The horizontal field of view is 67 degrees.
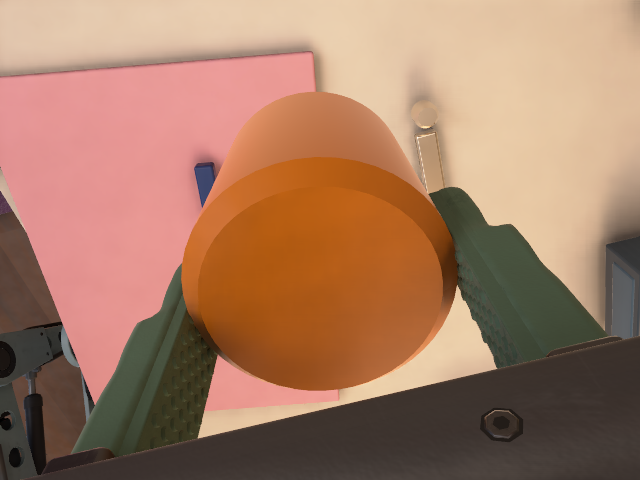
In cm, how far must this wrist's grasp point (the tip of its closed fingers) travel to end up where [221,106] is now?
19.8

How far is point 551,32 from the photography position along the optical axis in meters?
0.31

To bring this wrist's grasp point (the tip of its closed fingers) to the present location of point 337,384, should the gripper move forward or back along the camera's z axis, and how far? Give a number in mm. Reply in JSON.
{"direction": "back", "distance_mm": 21}

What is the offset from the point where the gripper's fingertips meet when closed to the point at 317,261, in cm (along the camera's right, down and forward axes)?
(-0.2, 0.2, -3.9)

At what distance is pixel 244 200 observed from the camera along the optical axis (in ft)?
0.35

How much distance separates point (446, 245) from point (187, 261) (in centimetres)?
6.3

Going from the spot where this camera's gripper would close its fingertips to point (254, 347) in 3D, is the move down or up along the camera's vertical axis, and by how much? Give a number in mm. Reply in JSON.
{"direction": "down", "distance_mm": 24}

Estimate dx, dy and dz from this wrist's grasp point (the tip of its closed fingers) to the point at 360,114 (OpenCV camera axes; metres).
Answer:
(0.012, -0.044, 0.003)

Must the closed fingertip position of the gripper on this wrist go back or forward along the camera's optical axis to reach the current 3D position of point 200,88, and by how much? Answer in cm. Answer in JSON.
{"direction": "forward", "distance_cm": 15.7}

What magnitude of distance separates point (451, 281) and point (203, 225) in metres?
0.06

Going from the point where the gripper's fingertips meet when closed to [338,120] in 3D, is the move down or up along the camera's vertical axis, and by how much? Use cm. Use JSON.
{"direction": "up", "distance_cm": 3.8}

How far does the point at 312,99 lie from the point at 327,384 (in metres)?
0.09

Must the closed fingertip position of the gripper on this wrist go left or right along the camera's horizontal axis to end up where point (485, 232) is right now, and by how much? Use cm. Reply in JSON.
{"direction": "right", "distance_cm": 3.8}

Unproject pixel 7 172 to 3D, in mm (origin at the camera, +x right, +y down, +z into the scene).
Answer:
(-215, -46, 332)

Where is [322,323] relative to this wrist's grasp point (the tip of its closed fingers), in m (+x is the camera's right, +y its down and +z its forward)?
(0.000, 0.018, -0.031)

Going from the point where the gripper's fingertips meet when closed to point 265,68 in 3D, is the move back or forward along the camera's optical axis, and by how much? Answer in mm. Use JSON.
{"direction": "forward", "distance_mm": 153}

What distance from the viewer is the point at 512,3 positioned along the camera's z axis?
0.30 meters

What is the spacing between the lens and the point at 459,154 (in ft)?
1.13

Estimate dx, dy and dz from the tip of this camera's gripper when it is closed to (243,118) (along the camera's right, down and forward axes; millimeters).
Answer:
(-52, -84, 167)

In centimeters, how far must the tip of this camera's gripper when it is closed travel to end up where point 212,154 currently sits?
20.2
